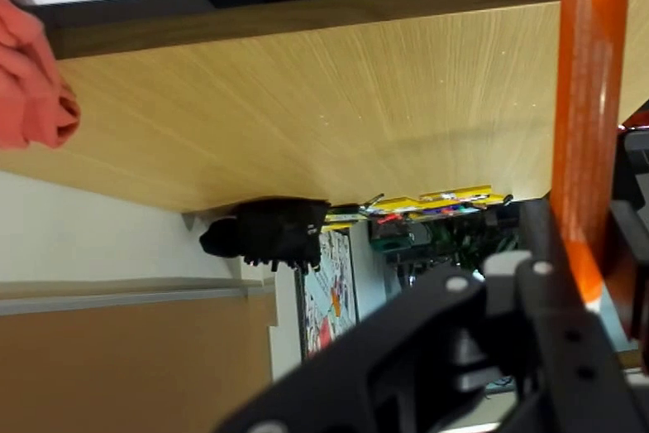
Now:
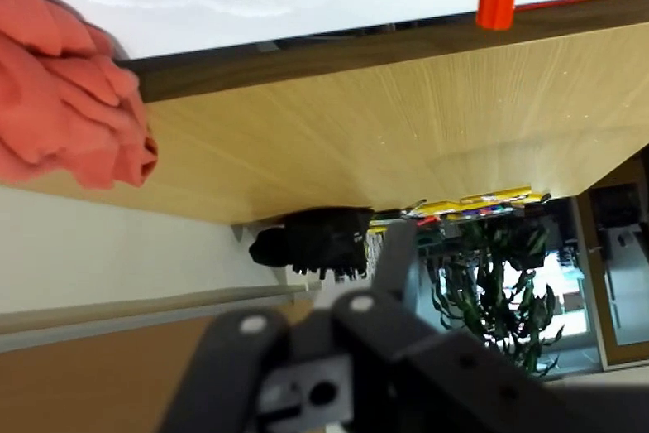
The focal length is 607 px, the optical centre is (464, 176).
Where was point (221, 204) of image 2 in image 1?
[166, 187]
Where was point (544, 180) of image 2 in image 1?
[502, 178]
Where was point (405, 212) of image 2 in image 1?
[364, 207]
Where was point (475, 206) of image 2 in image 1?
[436, 205]
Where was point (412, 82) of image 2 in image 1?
[344, 53]
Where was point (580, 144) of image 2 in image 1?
[533, 138]
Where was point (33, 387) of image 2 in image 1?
out of view
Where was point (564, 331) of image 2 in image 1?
hidden
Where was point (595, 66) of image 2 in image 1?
[533, 47]
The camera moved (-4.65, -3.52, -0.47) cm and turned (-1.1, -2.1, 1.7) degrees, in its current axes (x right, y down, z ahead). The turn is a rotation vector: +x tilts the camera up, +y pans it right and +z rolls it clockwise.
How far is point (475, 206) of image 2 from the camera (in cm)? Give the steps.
In image 1: (436, 205)
Lens distortion: small
Without the rotation = (436, 205) rotated by (1.1, 2.1, -1.7) degrees = (459, 194)
Disparity in x = 459 - 475 = -16 px
Pixels from centre = 459 - 464 = -5 px
Depth = (focal length * move right - pixels from centre * move ahead) / disparity = (607 * (-4.65) - (-5) * (-0.47)) / (-16) = (-2822.55 - 2.35) / (-16) = -2824.9 / (-16) = 176.6 cm
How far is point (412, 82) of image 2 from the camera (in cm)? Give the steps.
In image 1: (344, 53)
Lens distortion: small
Without the rotation = (344, 53) rotated by (1.1, 2.1, -1.7) degrees = (363, 45)
Disparity in x = 363 - 412 = -49 px
Pixels from centre = 363 - 464 = -101 px
Depth = (focal length * move right - pixels from centre * move ahead) / disparity = (607 * (-4.65) - (-101) * (-0.47)) / (-49) = (-2822.55 - 47.47) / (-49) = -2870.02 / (-49) = 58.6 cm
